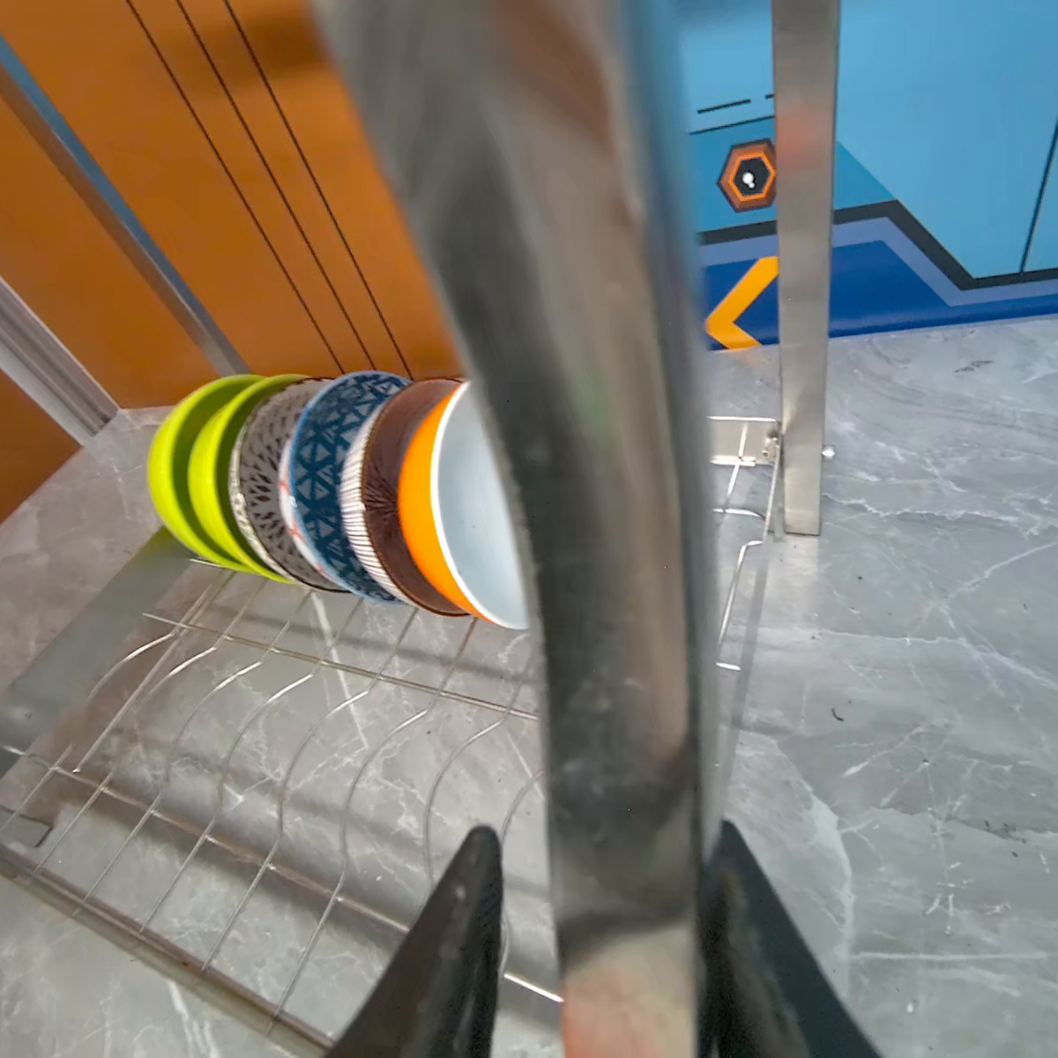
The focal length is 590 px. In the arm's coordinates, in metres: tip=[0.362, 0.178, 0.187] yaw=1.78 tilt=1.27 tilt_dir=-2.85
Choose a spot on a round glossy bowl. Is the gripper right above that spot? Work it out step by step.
Round glossy bowl: pixel (177, 435)
Going straight down, the gripper lands at: (726, 1031)
Gap right in the image: about -0.246 m
Gap up in the image: about 0.222 m
Image right, in the arm's axes = (cos(yaw), sin(yaw)) = (cos(1.78), sin(1.78)) = (-0.208, 0.978)
Image up, in the arm's axes = (-sin(yaw), cos(yaw)) = (-0.978, -0.208)
Move = gap right * image right + gap up * image up = -0.246 * (-0.208, 0.978) + 0.222 * (-0.978, -0.208) = (-0.166, -0.287) m
Goal = tip + move = (0.362, 0.178) + (-0.166, -0.287) = (0.196, -0.109) m
Length of the move = sqrt((-0.166)^2 + (-0.287)^2) = 0.332 m
Lined up (within 0.02 m)? 0.332 >= 0.02, so no
